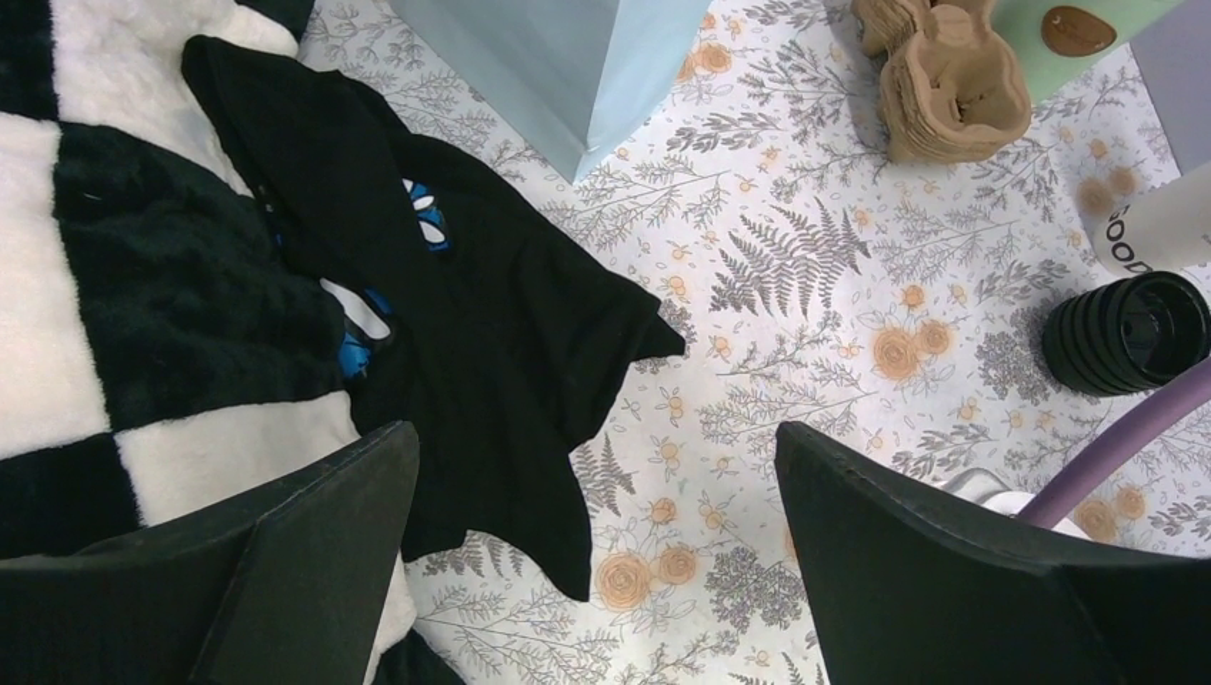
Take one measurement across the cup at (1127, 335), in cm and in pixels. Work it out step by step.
True size ~ 8.5 cm
Endpoints: (1114, 283), (1141, 389)
Size in pixels = sqrt((1141 - 1114)**2 + (389 - 283)**2) = 109 px
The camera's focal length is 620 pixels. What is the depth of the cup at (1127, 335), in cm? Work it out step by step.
Distance = focal length * true size / size in pixels = 620 * 8.5 / 109 = 48.3 cm
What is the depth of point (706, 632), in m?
0.44
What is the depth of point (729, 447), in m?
0.47
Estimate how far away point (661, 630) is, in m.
0.44
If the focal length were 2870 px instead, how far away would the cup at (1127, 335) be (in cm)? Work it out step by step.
Distance = focal length * true size / size in pixels = 2870 * 8.5 / 109 = 223.8 cm
